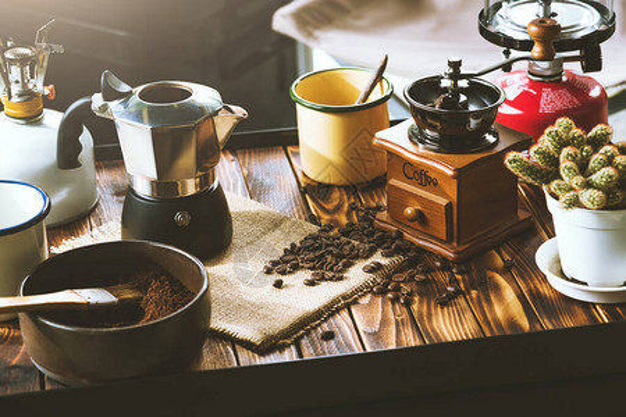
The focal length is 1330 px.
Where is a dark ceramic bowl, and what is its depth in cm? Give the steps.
Position in the image: (114, 342)
Opposite edges: (21, 328), (207, 305)
Apparent size = √((207 - 21)² + (328 - 305)²) = 187 px
Actual size ≈ 14.1 cm
Distance from the camera = focal length × actual size / apparent size = 1330 × 14.1 / 187 = 100.3 cm
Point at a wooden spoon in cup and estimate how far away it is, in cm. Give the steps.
Position in the image: (372, 82)
Opposite edges: (358, 103), (386, 54)
Apparent size = √((386 - 358)² + (103 - 54)²) = 56 px
Actual size ≈ 5.2 cm
Distance from the camera = focal length × actual size / apparent size = 1330 × 5.2 / 56 = 123.5 cm
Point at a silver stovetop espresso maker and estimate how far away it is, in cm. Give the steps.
Position in the image: (171, 160)
Opposite edges: (152, 82), (198, 256)
Apparent size = √((198 - 152)² + (256 - 82)²) = 180 px
Actual size ≈ 15.0 cm
Distance from the camera = focal length × actual size / apparent size = 1330 × 15.0 / 180 = 110.8 cm
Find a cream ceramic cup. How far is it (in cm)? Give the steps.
Position in the image: (340, 125)
Opposite edges: (334, 68), (348, 184)
Apparent size = √((348 - 334)² + (184 - 68)²) = 117 px
Actual size ≈ 11.0 cm
Distance from the camera = focal length × actual size / apparent size = 1330 × 11.0 / 117 = 125.0 cm
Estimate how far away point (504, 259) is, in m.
1.162
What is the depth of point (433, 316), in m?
1.090
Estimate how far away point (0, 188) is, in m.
1.116
